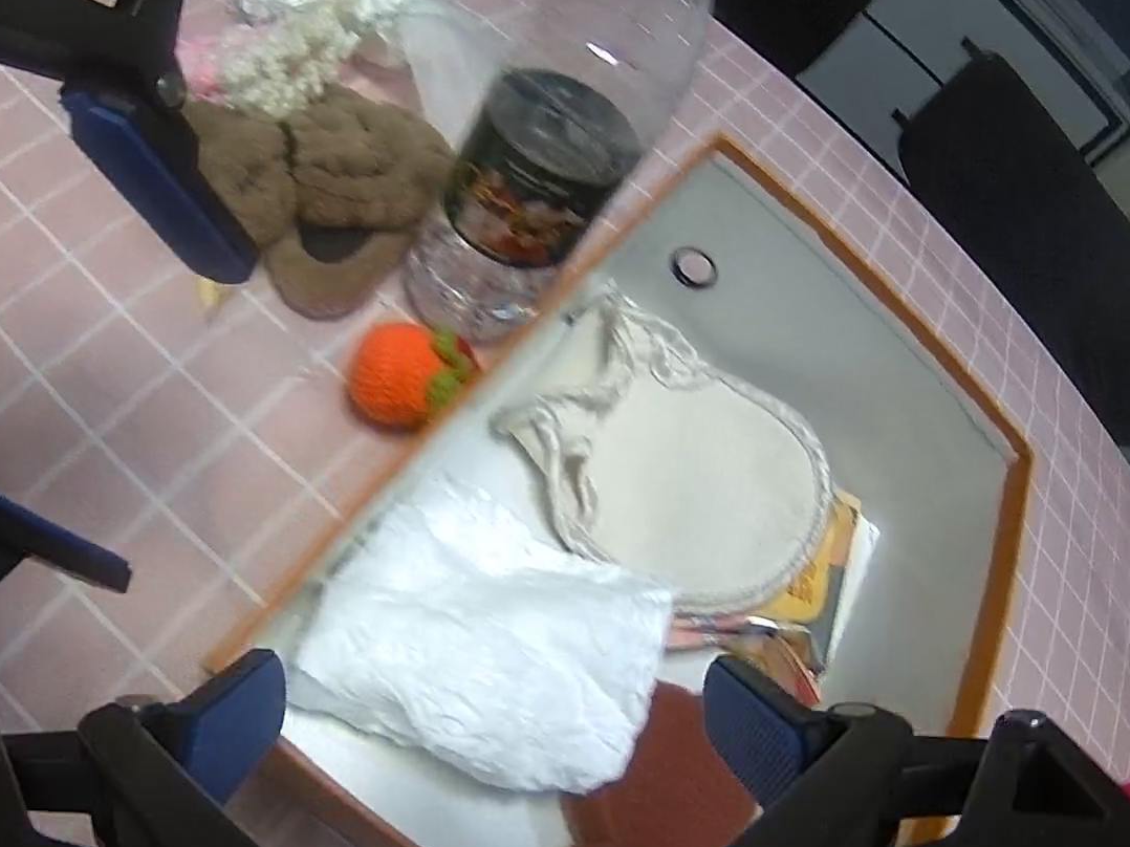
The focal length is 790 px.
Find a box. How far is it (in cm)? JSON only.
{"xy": [1017, 505], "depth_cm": 28.8}
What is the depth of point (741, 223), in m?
0.322
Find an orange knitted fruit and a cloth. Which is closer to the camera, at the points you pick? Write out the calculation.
Orange knitted fruit: at (398, 374), depth ≈ 29.0 cm
Cloth: at (490, 664), depth ≈ 25.0 cm
Depths: 25.0 < 29.0
Answer: cloth
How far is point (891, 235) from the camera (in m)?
0.533
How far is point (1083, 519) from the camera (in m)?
0.503
